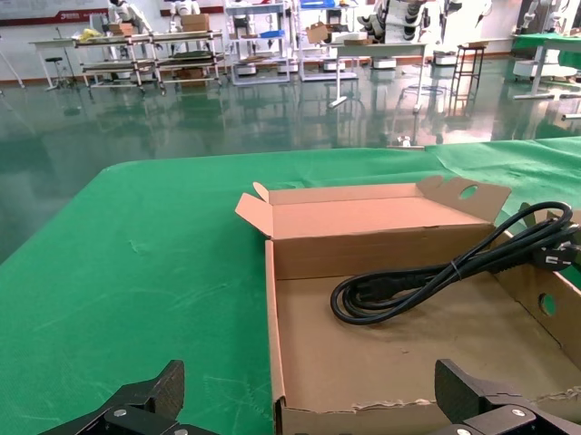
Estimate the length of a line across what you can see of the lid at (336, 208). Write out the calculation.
True span ≈ 30.0 cm
Edge pixels: (236, 212), (504, 202)
Span in the image = sqrt((504 - 236)^2 + (212 - 202)^2) = 268 px
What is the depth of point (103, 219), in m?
0.566
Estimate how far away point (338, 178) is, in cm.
64.1
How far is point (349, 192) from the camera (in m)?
0.532
